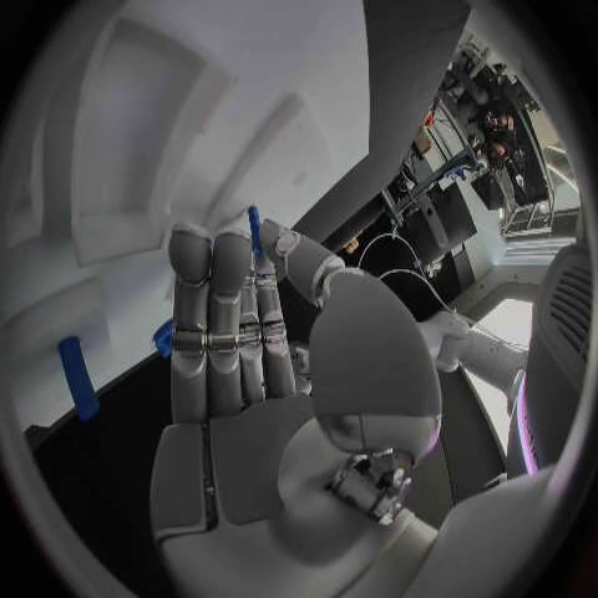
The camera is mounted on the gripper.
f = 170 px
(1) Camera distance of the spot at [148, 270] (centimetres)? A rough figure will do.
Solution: 10 cm.
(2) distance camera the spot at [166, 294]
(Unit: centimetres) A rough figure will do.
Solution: 14 cm.
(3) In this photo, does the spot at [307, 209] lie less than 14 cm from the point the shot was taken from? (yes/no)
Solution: No.
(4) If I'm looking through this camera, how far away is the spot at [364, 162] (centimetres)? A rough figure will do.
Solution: 21 cm.
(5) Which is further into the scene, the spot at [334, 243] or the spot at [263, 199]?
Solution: The spot at [334, 243].
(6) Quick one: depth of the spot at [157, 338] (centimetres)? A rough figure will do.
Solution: 18 cm.
